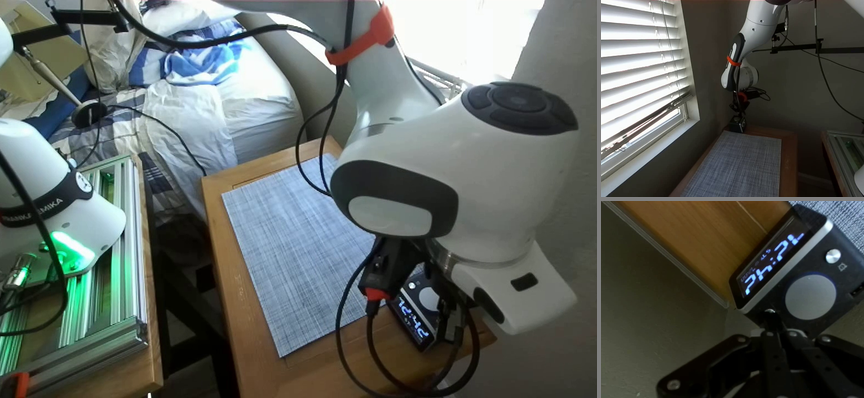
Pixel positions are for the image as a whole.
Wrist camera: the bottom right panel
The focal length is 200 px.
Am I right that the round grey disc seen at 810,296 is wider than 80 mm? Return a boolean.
false

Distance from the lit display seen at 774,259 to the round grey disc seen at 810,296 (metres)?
0.044

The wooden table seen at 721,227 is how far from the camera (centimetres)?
20.4

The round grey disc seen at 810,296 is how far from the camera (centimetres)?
15.9

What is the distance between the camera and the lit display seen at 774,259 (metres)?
0.173

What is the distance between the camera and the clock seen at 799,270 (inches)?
6.1

